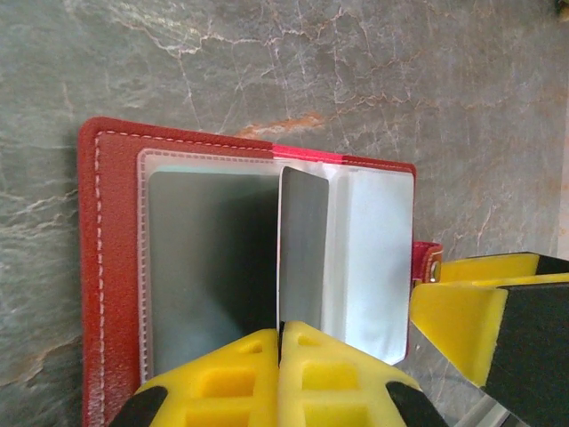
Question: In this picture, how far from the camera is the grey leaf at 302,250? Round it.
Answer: Around 12 centimeters.

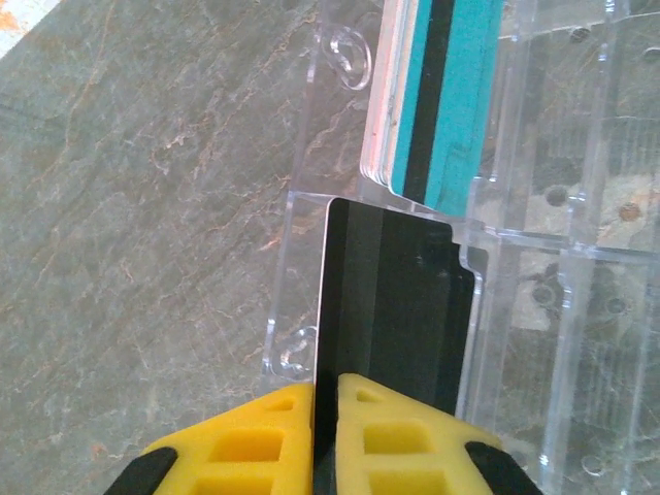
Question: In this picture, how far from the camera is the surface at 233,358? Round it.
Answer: Around 25 centimeters.

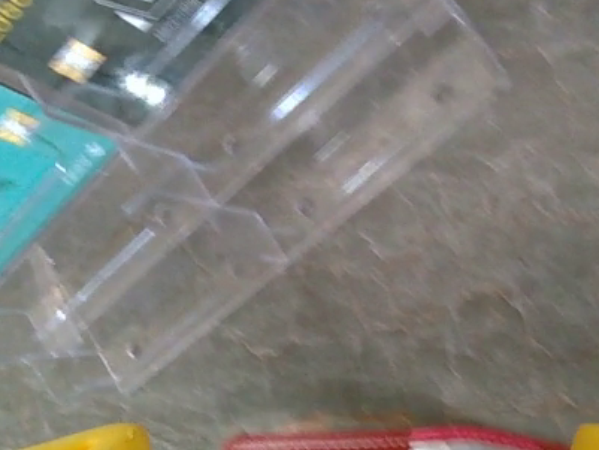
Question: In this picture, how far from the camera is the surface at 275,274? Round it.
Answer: Around 22 centimeters.

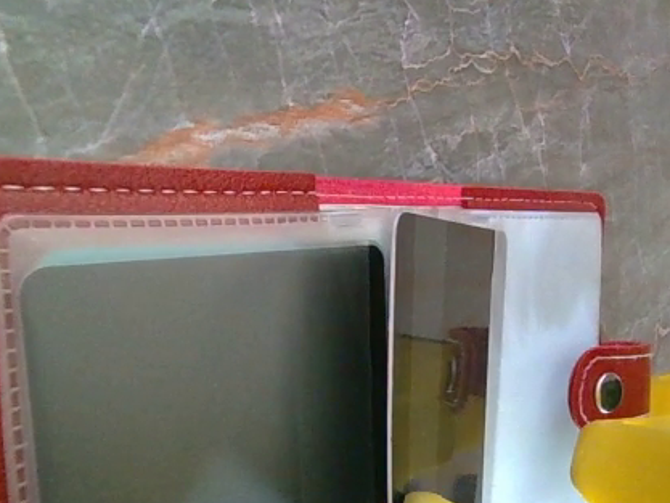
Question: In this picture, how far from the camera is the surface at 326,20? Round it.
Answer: Around 11 centimeters.

